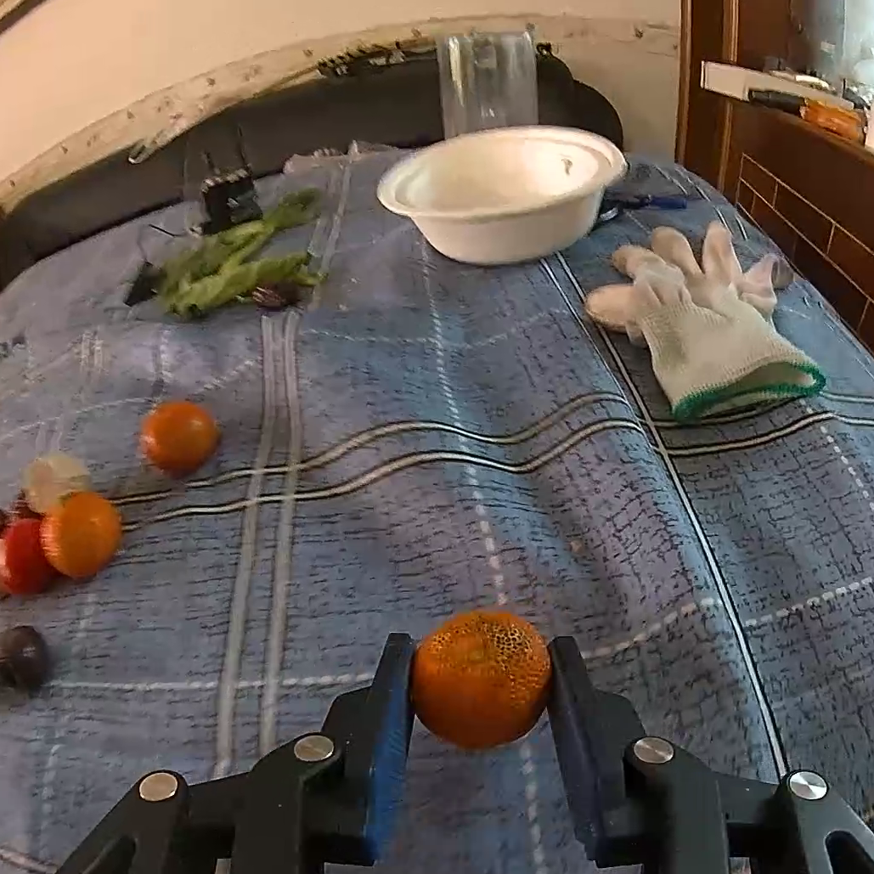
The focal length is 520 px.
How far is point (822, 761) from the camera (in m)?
0.106
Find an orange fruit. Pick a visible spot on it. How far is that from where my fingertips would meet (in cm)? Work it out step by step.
Where the fingertips would meet: at (480, 657), depth ≈ 12.9 cm
Orange fruit: at (482, 680), depth ≈ 10.1 cm
Forward = object depth - fingertip depth = 10.1 - 12.9 = -2.8 cm
Right of the fingertips ≈ 0.0 cm
Down from the fingertips ≈ -0.3 cm
Distance = sqrt(forward^2 + right^2 + down^2) = sqrt((-2.8)^2 + 0.0^2 + (-0.3)^2) = 2.8 cm
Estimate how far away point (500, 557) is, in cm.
15.4
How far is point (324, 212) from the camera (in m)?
0.386
